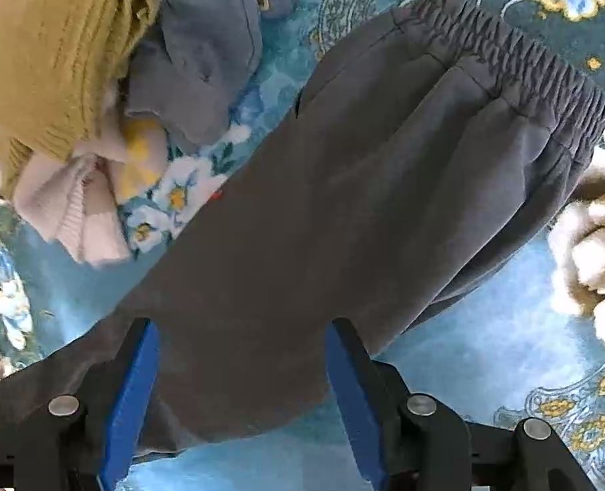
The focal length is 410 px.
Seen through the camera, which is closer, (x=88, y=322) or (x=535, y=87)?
(x=535, y=87)

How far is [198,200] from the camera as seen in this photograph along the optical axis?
37.3cm

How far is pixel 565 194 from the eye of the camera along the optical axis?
7.85 inches

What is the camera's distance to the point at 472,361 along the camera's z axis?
0.284 meters

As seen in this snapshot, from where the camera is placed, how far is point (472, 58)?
20.1 centimetres

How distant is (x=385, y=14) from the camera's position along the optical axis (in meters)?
0.228

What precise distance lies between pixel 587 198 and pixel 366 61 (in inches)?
7.01

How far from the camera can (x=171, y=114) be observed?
1.104ft

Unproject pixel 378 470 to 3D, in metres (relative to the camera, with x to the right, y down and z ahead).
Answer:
(0.016, 0.044, 0.071)

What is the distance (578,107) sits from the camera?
0.179 meters

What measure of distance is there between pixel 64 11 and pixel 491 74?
31.7cm

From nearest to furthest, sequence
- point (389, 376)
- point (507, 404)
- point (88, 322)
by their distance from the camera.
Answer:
point (389, 376) → point (507, 404) → point (88, 322)

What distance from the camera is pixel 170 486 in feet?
1.502

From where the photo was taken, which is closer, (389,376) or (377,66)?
(389,376)

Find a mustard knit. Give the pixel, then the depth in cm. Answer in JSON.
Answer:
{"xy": [66, 11], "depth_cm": 25.0}

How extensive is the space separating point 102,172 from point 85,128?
0.131 metres

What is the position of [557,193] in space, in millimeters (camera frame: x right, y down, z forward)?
(143, -26, 194)

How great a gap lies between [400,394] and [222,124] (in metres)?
0.297
